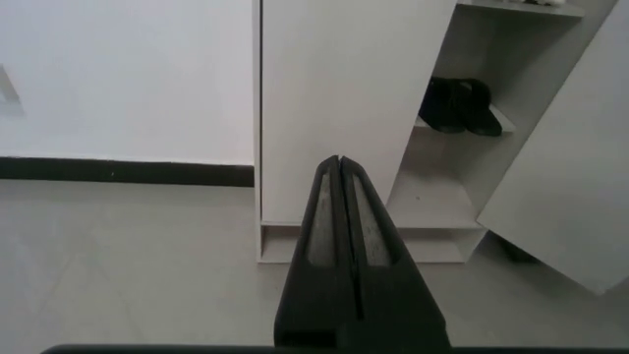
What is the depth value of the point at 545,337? 72.7cm
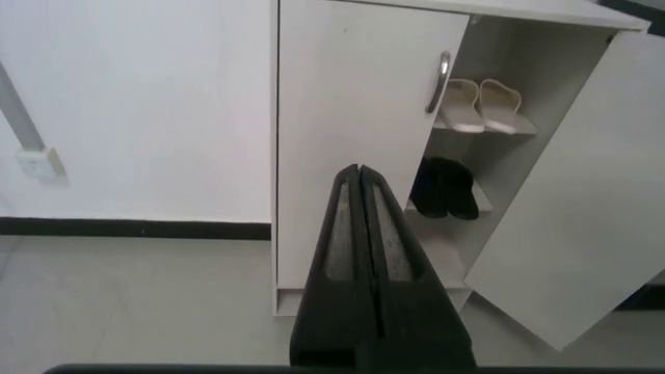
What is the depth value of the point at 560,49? 62.4cm
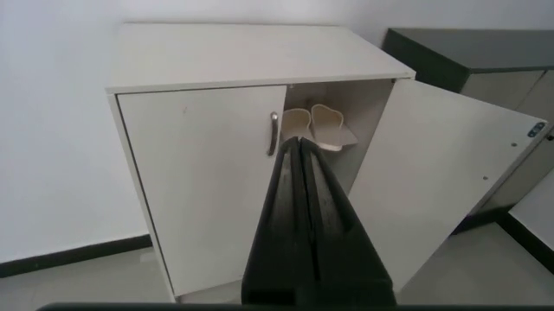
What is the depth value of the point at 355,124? 73.3cm
